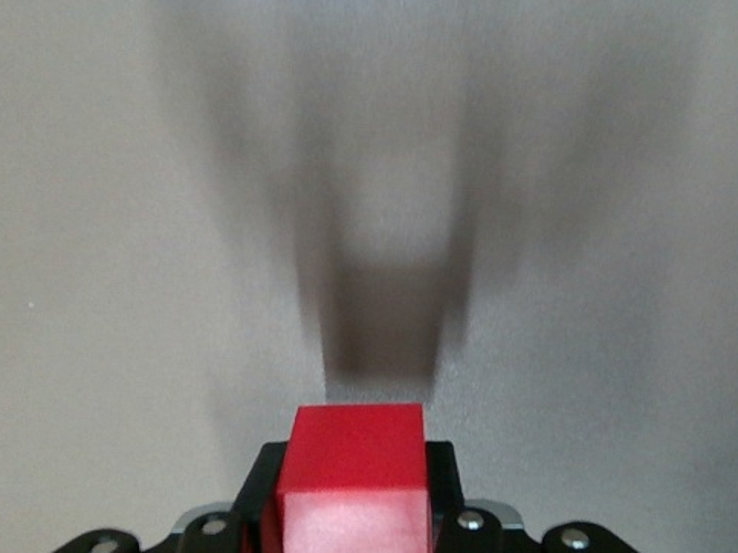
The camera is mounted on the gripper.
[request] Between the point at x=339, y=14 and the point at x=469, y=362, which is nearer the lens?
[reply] The point at x=339, y=14
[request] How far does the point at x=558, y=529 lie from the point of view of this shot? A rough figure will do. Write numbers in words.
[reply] Eleven centimetres
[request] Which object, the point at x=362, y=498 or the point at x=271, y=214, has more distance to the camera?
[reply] The point at x=271, y=214
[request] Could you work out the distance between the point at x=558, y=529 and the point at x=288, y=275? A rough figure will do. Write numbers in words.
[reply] Eleven centimetres
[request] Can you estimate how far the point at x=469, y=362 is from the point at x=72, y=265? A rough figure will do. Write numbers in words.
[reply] Thirteen centimetres
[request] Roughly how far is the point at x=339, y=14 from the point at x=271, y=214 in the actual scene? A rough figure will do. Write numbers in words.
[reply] Six centimetres
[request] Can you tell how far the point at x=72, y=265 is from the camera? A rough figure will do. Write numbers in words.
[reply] Nineteen centimetres
